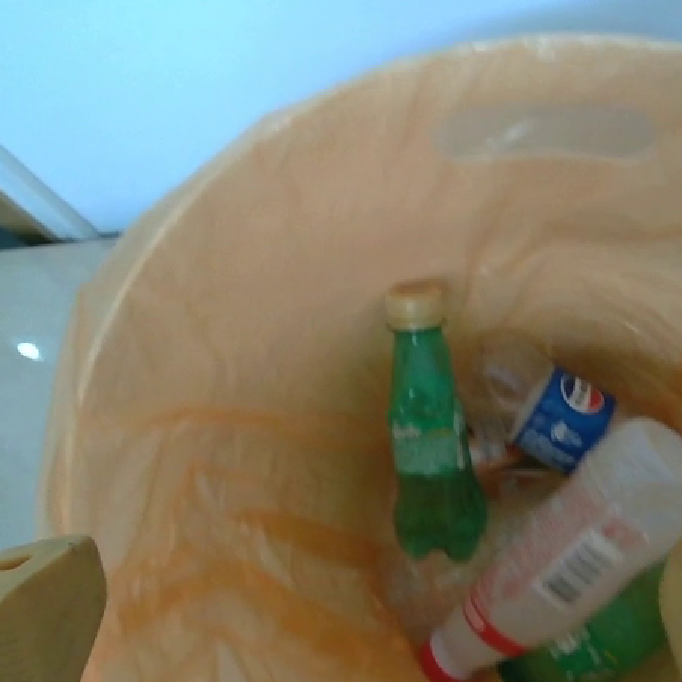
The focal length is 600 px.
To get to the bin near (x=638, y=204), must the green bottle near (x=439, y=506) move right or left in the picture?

right

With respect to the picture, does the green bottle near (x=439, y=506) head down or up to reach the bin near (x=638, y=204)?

up

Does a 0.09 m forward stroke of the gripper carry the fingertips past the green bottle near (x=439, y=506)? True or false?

false

